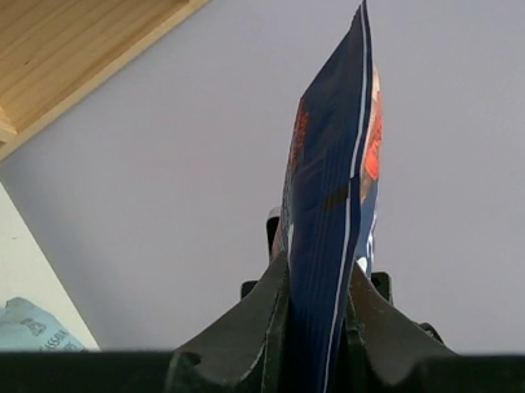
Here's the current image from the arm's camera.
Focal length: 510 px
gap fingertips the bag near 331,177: 3.7 centimetres
